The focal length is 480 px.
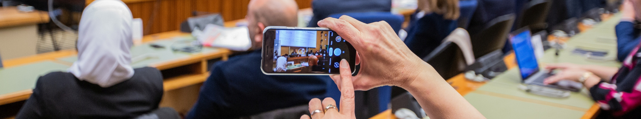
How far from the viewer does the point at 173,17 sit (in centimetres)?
509

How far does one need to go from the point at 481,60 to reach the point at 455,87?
1.26 feet

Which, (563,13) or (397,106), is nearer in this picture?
(397,106)

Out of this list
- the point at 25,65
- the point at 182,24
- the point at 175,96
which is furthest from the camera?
the point at 182,24

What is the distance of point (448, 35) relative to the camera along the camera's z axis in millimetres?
2752

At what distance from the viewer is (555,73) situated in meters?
2.37

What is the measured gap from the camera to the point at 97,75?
146 centimetres

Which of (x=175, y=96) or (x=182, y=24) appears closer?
(x=175, y=96)

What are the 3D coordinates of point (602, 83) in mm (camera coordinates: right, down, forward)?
(1122, 95, 1891)

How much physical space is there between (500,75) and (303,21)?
2.08m

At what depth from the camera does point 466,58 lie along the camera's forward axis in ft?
7.29

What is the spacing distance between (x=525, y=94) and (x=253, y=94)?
1.17m

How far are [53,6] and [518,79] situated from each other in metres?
3.77

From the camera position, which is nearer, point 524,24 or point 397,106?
point 397,106

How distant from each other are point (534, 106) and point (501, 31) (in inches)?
44.4

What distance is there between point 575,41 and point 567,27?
805 millimetres

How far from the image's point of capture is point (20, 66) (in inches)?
95.0

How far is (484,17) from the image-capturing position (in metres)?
3.31

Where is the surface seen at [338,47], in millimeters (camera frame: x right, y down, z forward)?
(33, -22, 854)

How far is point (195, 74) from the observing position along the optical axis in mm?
3055

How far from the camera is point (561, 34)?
403 cm

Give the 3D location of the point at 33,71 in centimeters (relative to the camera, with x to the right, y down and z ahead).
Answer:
(-141, 6, 234)

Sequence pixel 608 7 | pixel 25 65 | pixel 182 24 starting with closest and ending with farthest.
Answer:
pixel 25 65
pixel 182 24
pixel 608 7
